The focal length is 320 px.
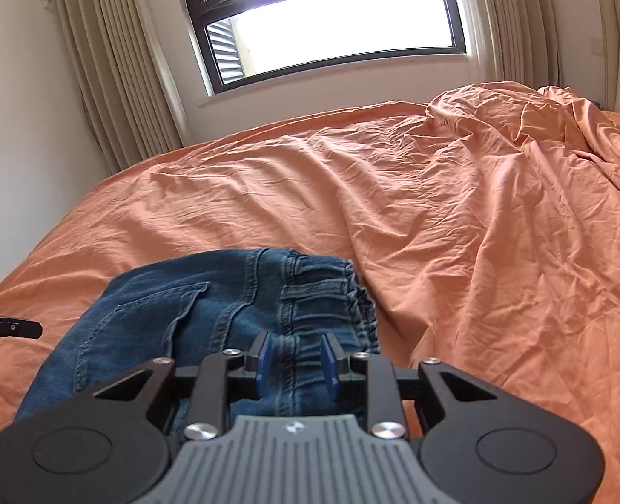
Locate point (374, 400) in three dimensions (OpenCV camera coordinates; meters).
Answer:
(0.015, 0.035, 0.068)

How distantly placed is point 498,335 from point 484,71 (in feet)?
5.03

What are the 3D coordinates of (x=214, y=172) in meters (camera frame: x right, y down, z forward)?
(-0.219, -0.185, 0.703)

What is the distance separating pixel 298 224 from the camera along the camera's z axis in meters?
0.42

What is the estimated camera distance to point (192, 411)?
61 millimetres

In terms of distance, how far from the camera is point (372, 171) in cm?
49.5

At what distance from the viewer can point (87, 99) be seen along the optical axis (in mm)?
1287

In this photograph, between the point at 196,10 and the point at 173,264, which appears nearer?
the point at 173,264

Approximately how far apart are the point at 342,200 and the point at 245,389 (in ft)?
1.16

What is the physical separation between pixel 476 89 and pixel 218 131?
1256 millimetres

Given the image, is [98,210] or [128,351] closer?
[128,351]

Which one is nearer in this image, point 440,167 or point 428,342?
point 428,342

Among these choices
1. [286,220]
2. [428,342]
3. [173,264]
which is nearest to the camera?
[428,342]

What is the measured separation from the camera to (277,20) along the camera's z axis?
135.3 centimetres

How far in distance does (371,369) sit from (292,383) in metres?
0.12

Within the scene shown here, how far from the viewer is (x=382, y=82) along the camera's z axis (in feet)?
4.47

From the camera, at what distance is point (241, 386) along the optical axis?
8.7 cm

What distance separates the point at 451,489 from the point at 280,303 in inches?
8.68

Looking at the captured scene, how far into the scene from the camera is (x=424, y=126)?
627mm

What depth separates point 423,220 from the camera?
0.38 meters

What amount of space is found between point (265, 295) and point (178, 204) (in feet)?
1.38

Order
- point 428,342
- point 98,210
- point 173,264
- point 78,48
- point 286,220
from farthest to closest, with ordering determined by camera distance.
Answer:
1. point 78,48
2. point 98,210
3. point 286,220
4. point 173,264
5. point 428,342

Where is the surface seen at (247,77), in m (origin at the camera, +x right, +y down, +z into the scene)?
(-0.322, -0.931, 1.495)
